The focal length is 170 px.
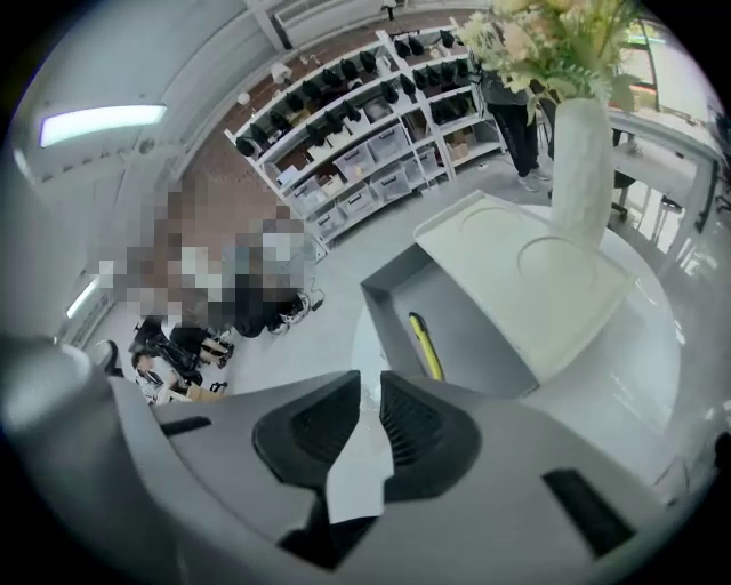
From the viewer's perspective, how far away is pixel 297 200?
1.81 meters

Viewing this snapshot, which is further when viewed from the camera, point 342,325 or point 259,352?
point 259,352

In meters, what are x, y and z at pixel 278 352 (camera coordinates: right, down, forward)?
(-0.923, 0.661, 1.521)

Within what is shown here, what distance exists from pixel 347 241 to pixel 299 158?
1382mm

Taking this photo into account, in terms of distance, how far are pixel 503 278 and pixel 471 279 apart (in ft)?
0.10

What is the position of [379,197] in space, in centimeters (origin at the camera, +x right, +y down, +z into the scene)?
(10.6, -106.2, 190.4)

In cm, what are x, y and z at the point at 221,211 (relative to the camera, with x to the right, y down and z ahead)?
(-251.1, -124.5, 219.3)

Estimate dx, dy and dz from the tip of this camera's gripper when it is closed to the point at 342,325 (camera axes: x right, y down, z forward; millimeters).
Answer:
(-222, 257, 1224)

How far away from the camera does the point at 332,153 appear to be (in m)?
1.65

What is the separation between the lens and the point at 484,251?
0.17 metres

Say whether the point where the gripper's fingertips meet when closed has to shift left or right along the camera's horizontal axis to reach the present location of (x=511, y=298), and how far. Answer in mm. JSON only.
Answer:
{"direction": "right", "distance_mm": 129}

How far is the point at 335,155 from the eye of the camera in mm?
1858

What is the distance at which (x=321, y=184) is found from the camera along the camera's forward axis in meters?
1.80

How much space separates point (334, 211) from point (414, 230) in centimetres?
99.0

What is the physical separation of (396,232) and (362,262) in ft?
1.61

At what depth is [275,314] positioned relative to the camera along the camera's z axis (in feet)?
5.38

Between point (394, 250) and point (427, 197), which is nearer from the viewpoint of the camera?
point (394, 250)

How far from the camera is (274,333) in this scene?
1663 mm

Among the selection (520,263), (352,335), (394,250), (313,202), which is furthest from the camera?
(313,202)

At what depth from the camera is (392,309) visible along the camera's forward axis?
275 mm

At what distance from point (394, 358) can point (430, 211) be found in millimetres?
1859

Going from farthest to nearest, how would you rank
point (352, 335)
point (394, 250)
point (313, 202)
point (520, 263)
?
1. point (313, 202)
2. point (394, 250)
3. point (352, 335)
4. point (520, 263)

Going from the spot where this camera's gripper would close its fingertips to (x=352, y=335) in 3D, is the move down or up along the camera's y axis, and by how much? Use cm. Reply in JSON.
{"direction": "down", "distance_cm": 30.5}

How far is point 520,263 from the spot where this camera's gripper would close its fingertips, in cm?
17.5

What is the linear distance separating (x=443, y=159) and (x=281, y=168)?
7.203 feet

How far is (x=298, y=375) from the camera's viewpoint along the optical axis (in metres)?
1.21
